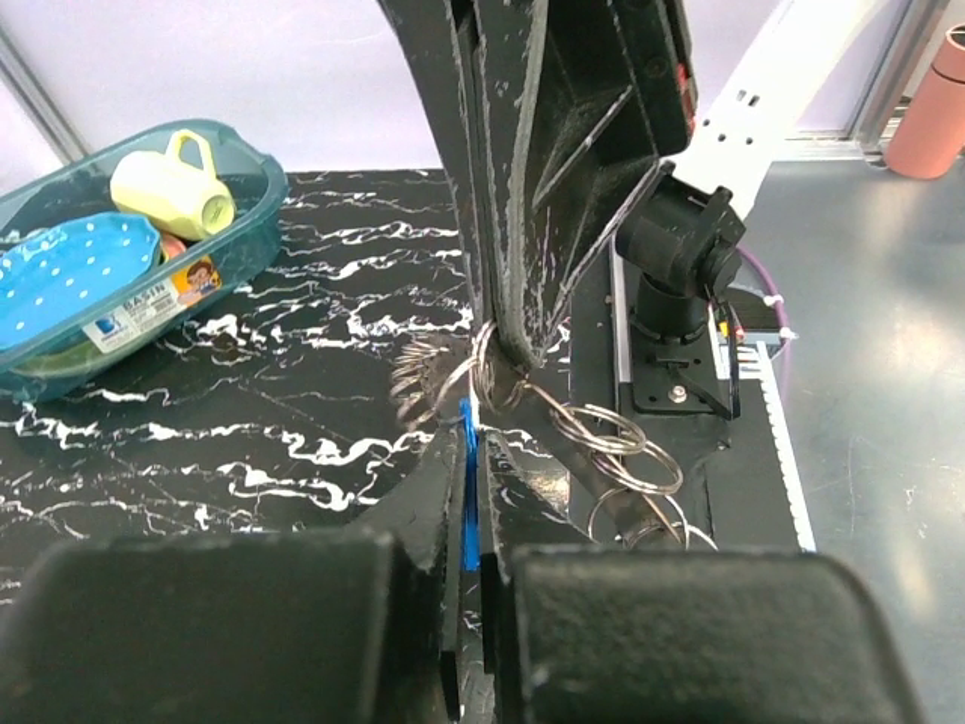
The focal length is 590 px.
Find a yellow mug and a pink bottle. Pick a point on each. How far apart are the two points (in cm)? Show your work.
Yellow mug: pixel (183, 196), depth: about 61.4 cm
Pink bottle: pixel (926, 144), depth: about 60.9 cm
Offset in the image plane: about 78.2 cm
Depth offset = 61.4 - 60.9 = 0.5 cm
Distance = sqrt(offset in the image plane^2 + depth offset^2) = sqrt(78.2^2 + 0.5^2) = 78.2 cm
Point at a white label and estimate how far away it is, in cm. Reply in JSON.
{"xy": [156, 305], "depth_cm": 54.4}
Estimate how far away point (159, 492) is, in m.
0.48
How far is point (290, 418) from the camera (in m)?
0.51
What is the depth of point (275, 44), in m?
0.67
